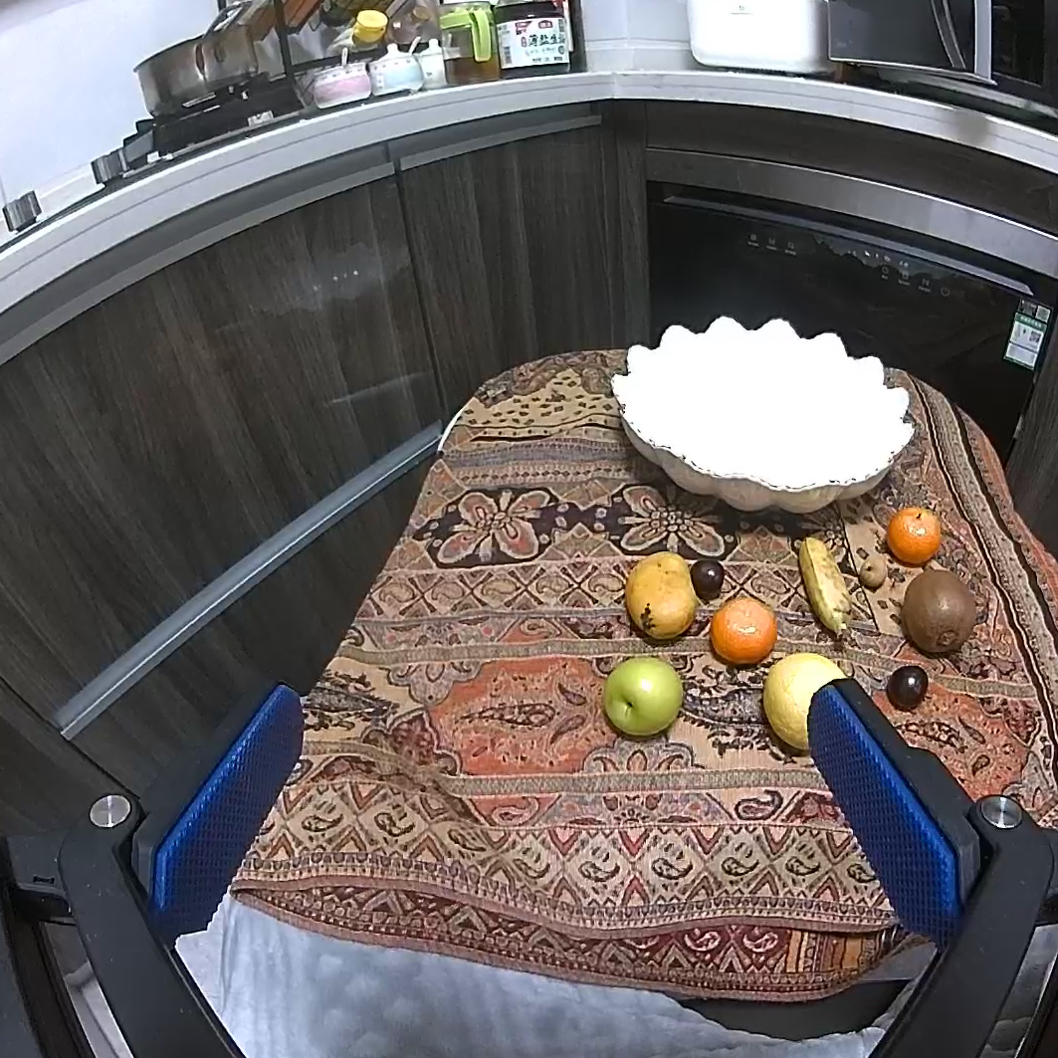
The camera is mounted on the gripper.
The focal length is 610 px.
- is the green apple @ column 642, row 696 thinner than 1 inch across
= No.
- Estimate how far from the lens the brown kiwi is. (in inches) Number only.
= 14.0
